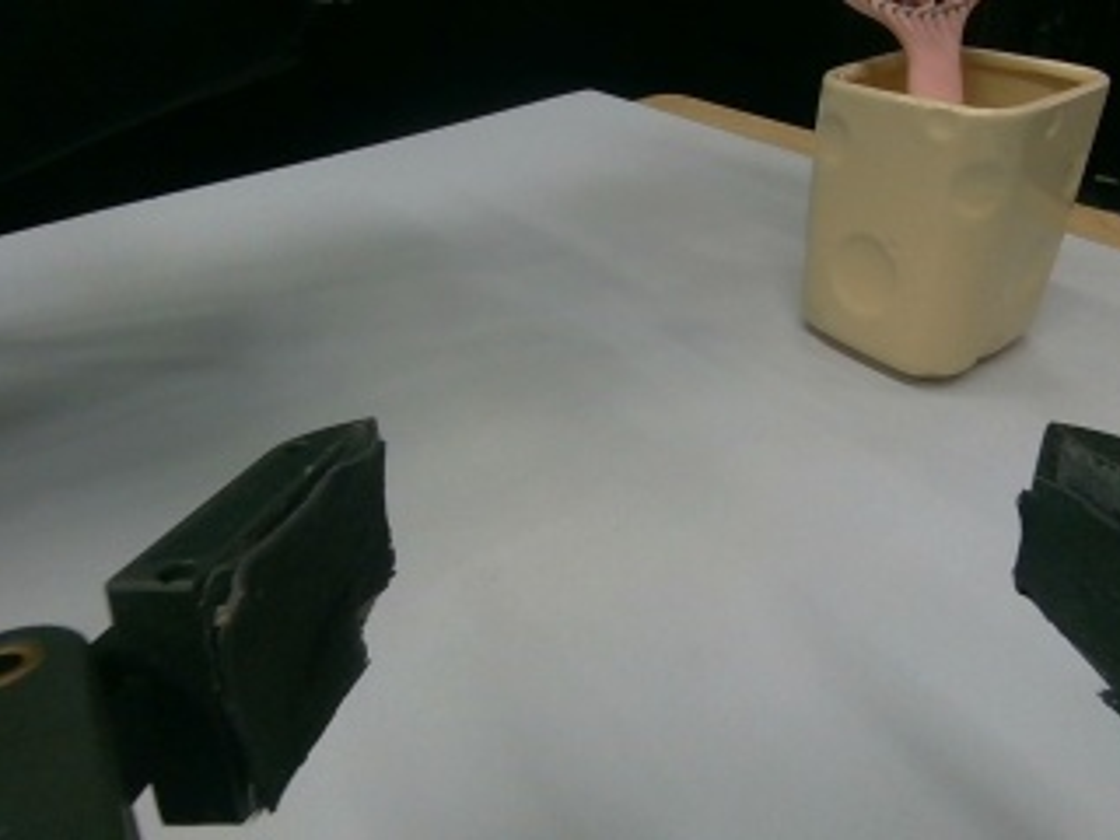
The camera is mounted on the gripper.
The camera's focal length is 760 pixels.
The segment joining the pink handle near x=932, y=57 and the cup near x=950, y=211 has a length of 74 mm.
Side to side, the width of the cup is about 96 mm.
From one end to the other, the cup is roughly 137 mm.
